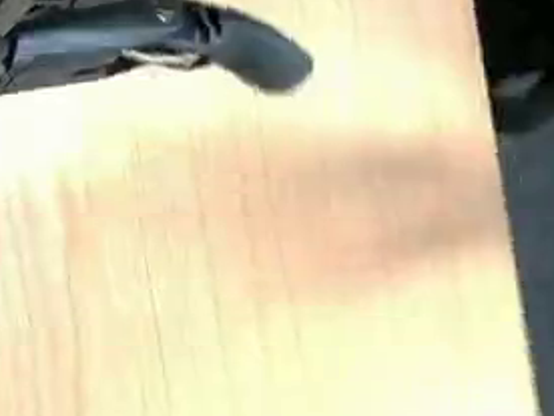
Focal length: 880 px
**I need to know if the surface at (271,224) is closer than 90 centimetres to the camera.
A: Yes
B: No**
A: Yes

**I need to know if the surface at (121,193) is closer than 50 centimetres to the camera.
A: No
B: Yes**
B: Yes

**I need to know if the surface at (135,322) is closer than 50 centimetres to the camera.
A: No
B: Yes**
B: Yes

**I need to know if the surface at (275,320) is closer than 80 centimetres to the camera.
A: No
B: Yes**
B: Yes

